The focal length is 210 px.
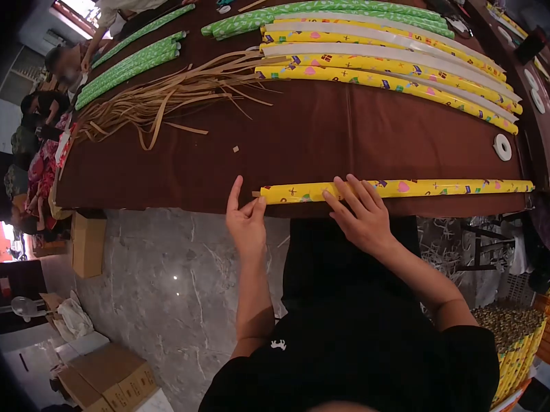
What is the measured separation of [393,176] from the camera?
339mm

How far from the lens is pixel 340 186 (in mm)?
328

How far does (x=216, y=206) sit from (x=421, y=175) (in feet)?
1.334

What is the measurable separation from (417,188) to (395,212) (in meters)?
0.063

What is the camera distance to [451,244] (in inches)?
36.63

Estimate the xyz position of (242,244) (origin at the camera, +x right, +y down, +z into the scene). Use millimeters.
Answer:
(-53, 61, 334)

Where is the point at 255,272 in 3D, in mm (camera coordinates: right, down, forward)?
(-33, 110, 340)

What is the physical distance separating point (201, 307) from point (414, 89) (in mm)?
1537

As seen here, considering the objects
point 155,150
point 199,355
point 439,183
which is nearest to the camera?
point 439,183

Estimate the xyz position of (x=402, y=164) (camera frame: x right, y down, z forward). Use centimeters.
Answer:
(23.8, -7.9, 34.0)

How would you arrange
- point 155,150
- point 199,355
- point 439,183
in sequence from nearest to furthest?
point 439,183
point 155,150
point 199,355

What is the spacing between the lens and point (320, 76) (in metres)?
0.364

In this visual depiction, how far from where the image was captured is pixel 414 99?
13.66 inches

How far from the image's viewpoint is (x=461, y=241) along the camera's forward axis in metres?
0.910

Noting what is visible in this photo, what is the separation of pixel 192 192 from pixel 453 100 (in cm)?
60.9

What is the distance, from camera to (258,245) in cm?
33.2

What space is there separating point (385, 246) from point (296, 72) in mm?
377

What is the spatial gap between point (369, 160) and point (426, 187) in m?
0.119

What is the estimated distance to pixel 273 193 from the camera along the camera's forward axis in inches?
14.09

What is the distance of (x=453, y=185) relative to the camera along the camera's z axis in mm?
288

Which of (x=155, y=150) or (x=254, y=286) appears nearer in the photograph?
(x=254, y=286)

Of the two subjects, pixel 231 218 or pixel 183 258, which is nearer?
pixel 231 218
